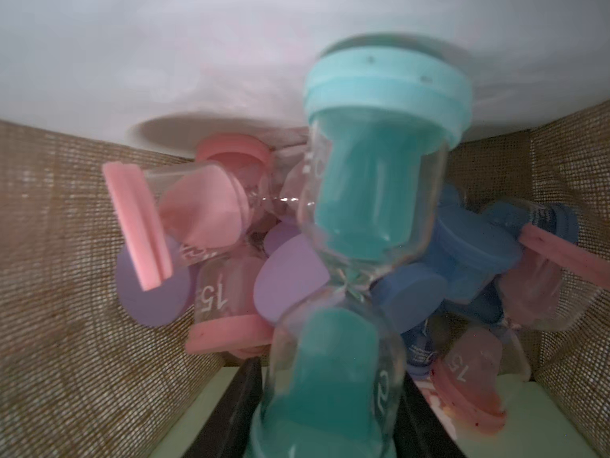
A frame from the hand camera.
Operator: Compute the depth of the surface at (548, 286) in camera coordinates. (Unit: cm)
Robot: around 11.9 cm
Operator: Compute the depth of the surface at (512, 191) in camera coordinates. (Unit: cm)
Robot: around 17.2 cm
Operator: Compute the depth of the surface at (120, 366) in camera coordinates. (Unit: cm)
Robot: around 13.6 cm
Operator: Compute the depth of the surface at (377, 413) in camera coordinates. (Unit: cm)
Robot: around 6.9 cm
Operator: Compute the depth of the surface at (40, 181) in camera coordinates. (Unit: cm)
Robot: around 10.2 cm
